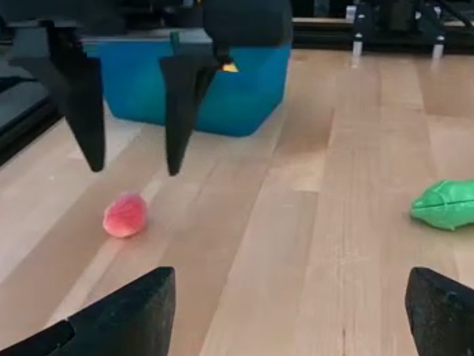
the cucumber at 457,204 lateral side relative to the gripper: right
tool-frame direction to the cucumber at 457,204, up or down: down
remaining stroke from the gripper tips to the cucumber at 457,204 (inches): 7.1
